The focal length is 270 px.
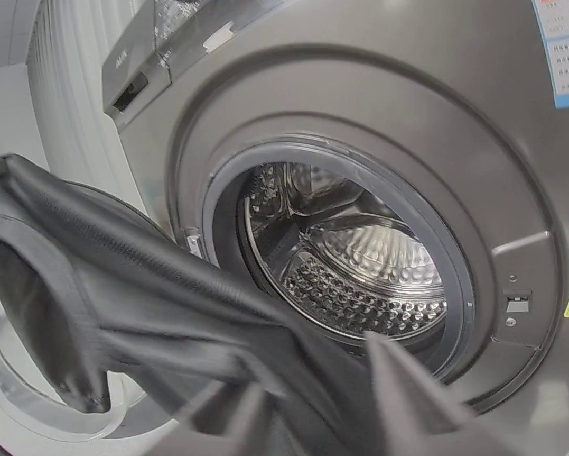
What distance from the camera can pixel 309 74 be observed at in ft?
0.590

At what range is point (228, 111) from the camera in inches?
9.78

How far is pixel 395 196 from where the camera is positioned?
18.2 cm

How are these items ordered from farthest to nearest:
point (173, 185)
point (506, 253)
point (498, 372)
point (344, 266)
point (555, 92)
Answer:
point (344, 266)
point (173, 185)
point (498, 372)
point (506, 253)
point (555, 92)

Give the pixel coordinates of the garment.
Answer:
[162, 304]

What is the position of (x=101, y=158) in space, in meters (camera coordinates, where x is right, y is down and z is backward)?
(-1.277, -0.436, -1.699)

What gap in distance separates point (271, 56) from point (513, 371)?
337 mm

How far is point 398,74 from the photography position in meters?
0.142

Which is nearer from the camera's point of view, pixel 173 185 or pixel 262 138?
pixel 262 138

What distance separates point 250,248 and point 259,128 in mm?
234

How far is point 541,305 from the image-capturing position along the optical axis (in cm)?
14.5

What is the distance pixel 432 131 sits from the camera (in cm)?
14.9

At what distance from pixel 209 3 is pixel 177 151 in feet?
0.589

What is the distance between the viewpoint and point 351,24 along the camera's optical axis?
0.139 m

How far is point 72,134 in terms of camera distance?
1968 millimetres

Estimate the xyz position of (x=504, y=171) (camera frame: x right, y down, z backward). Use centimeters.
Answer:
(13.1, -3.1, -13.0)

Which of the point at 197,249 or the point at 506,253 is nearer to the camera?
the point at 506,253

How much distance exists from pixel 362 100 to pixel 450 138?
0.211ft
